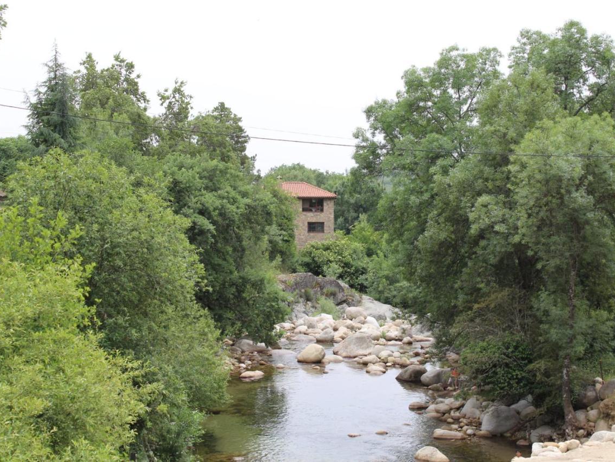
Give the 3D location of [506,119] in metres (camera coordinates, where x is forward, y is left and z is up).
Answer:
(19.87, -6.05, 3.38)

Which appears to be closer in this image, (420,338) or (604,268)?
(604,268)

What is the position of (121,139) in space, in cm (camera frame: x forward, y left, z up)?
(2267, 645, 318)

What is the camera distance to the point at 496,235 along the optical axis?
18060 millimetres

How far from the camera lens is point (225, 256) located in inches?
1005

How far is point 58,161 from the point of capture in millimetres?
13791

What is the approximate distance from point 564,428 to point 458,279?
5928 mm

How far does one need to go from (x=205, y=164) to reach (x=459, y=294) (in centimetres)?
1146

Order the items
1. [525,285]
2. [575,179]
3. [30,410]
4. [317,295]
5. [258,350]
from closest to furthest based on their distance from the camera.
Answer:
1. [30,410]
2. [575,179]
3. [525,285]
4. [258,350]
5. [317,295]

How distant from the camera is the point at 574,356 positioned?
16122 millimetres

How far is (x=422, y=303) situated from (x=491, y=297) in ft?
18.5

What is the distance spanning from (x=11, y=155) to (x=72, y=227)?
24.9 m

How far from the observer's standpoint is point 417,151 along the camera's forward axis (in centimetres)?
2397

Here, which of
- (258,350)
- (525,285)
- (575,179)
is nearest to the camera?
(575,179)

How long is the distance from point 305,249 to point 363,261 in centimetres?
464

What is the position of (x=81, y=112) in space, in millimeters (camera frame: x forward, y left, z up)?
(30067, 10398, 5461)

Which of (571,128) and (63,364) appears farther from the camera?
(571,128)

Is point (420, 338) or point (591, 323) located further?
point (420, 338)

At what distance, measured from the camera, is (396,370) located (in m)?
29.1

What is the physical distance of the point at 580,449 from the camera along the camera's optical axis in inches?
547

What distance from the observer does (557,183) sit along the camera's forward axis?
16.0 m

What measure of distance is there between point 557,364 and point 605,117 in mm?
7536

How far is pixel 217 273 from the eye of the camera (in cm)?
2505
